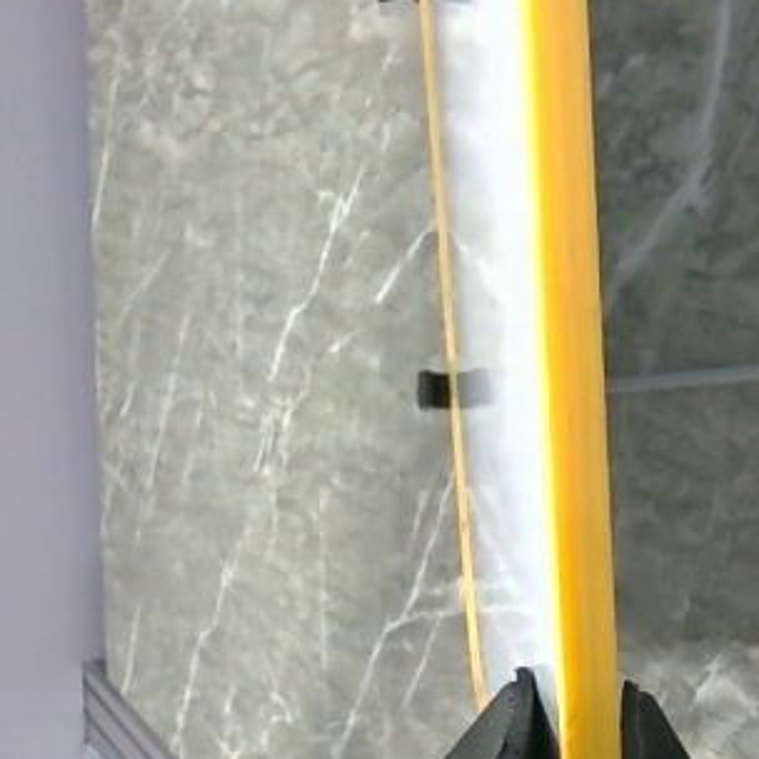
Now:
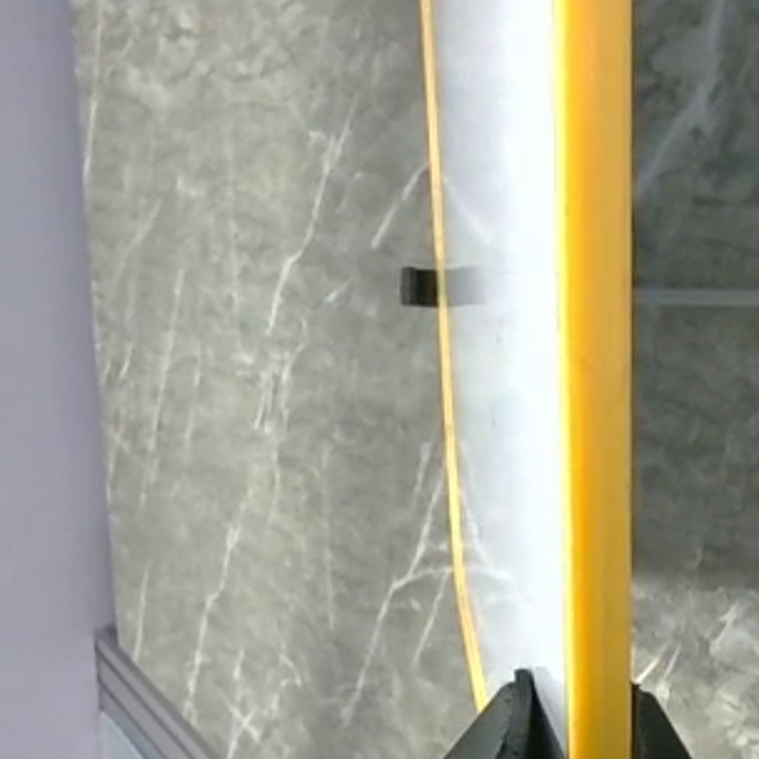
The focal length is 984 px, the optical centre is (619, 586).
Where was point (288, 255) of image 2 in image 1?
[293, 306]
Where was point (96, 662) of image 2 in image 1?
[83, 694]
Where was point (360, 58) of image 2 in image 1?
[370, 125]
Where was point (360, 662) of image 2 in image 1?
[352, 701]
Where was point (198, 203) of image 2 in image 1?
[206, 253]
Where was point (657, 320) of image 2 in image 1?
[650, 383]
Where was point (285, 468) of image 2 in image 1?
[283, 509]
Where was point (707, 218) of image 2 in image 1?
[699, 290]
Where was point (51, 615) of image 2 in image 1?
[41, 647]
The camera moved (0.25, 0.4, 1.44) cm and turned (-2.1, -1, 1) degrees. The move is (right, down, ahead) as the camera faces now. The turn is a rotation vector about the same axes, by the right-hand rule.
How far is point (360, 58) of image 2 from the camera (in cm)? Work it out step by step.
In image 1: (370, 125)
Lens distortion: small
Corrected for the turn = (370, 125) rotated by (2.1, 1, -1) degrees = (375, 87)
Parallax in y = 87 − 58 = 29 px
Pixels from centre = 87 − 586 = -499 px
Depth = (focal length × move down − pixels from centre × move ahead) / parallax = (984 × 0.4 − (-499) × 1.44) / 29 = (393.6 − (-718.56)) / 29 = 1112.16 / 29 = 38.4 cm
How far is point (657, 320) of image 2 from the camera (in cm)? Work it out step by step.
In image 1: (650, 383)
Lens distortion: small
Corrected for the turn = (650, 383) rotated by (2.1, 1, -1) degrees = (664, 344)
Parallax in y = 344 − 320 = 24 px
Pixels from centre = 344 − 586 = -242 px
Depth = (focal length × move down − pixels from centre × move ahead) / parallax = (984 × 0.4 − (-242) × 1.44) / 24 = (393.6 − (-348.48)) / 24 = 742.08 / 24 = 30.9 cm
